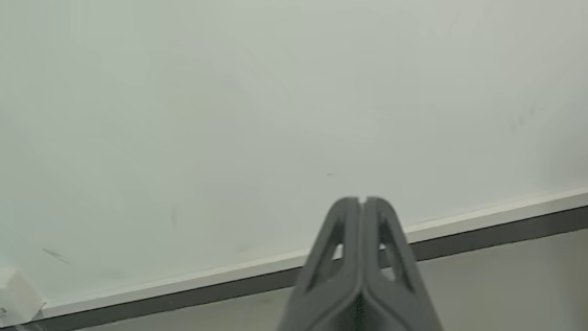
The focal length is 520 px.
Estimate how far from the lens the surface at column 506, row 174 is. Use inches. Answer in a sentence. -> The surface at column 506, row 174 appears at a camera distance of 27.7 inches.
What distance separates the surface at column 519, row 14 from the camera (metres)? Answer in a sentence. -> In camera coordinates, the surface at column 519, row 14 has a depth of 0.587 metres.
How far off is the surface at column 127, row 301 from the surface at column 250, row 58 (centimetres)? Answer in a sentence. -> The distance from the surface at column 250, row 58 to the surface at column 127, row 301 is 55.0 centimetres.
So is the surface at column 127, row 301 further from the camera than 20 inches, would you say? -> Yep
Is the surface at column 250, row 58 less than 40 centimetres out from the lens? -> Nope
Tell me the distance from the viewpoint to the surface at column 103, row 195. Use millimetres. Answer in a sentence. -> The distance between the lens and the surface at column 103, row 195 is 882 millimetres.
